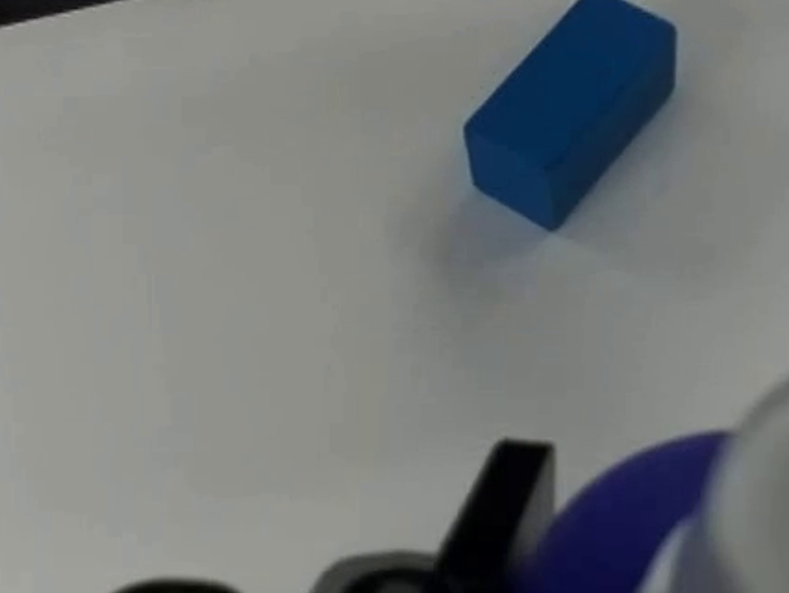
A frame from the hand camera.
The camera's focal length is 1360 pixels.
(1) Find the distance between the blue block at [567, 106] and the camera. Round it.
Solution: 37 cm.
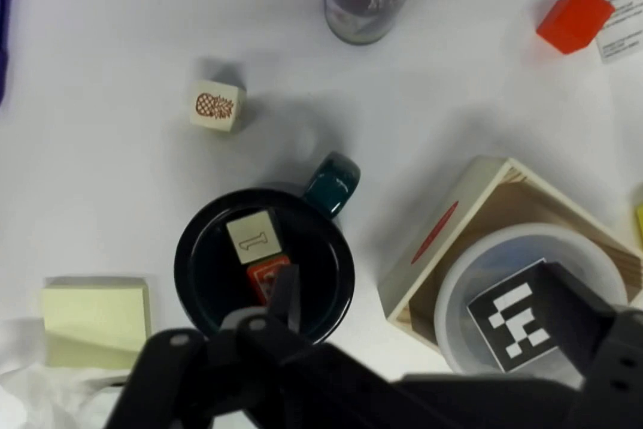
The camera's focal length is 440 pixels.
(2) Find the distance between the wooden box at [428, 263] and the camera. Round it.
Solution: 28 cm.
